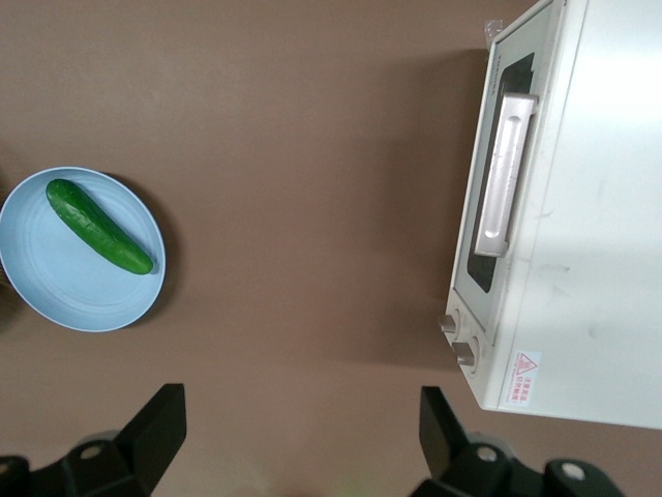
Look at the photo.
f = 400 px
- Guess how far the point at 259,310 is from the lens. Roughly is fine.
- 57 cm
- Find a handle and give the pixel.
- 504,176
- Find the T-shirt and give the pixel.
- not in this picture
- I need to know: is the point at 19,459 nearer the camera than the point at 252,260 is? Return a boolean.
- true
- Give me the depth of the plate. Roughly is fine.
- 56 cm
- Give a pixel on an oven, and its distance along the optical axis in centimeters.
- 611,206, 31 cm
